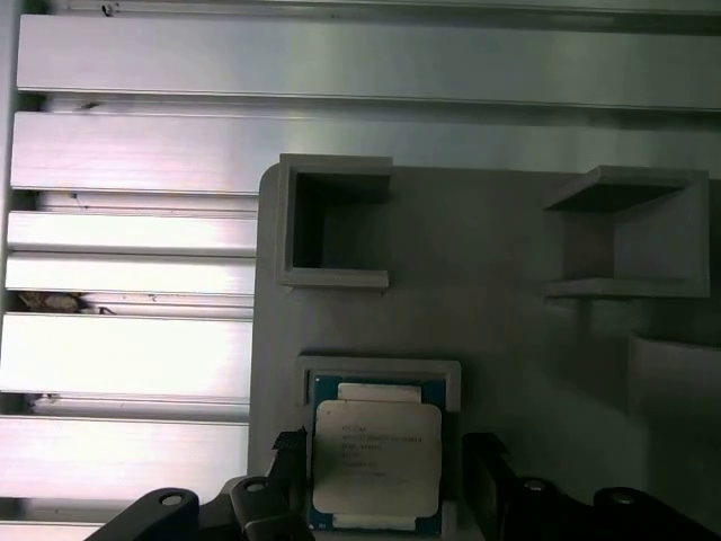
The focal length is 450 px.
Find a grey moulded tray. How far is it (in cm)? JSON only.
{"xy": [634, 228], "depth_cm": 15.4}
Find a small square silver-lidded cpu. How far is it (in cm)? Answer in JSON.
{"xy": [376, 450], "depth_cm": 15.0}
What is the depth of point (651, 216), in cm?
14.5
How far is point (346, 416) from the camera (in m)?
0.15
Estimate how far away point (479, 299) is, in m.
0.17
